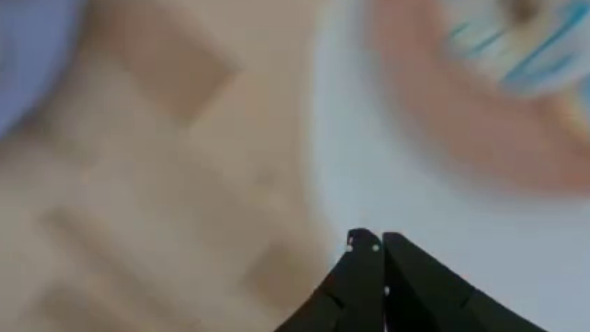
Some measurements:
How far does the camera sit from the surface at <502, 68>? Measure in centimeters.

About 22.6 centimetres

How far does the camera sit from the surface at <516, 162>? Measure in centimeters.

About 22.2 centimetres

How far does the camera sit from the surface at <542, 159>? Measure in centimeters.

About 22.2 centimetres

How far does the camera sit from the surface at <304, 239>? Measure in centimeters.

About 24.6 centimetres

How far does the camera sit from the surface at <111, 328>? Measure in centimeters.

About 25.4 centimetres

